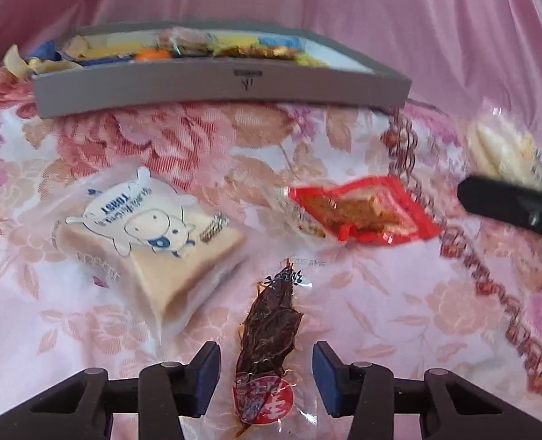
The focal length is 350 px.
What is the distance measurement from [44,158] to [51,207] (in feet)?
0.14

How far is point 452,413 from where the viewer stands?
2.48 inches

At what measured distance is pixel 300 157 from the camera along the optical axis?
311 mm

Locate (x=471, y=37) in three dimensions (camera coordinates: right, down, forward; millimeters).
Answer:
(374, -361, 519)

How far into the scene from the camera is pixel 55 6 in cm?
34.3

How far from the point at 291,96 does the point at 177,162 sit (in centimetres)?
10.9

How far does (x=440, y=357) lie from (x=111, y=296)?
0.678ft

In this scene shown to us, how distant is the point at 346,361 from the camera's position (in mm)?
185

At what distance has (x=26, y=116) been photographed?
22.1cm

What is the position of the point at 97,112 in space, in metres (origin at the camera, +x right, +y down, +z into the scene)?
(-0.132, -0.087, 0.241)

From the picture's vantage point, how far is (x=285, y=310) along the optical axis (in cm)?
15.3

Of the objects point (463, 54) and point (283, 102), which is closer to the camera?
point (283, 102)

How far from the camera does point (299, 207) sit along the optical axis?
0.27 metres

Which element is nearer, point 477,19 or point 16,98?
point 16,98

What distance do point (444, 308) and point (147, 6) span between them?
1.627ft

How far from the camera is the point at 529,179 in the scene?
0.12 m

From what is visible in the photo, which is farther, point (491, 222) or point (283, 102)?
point (491, 222)
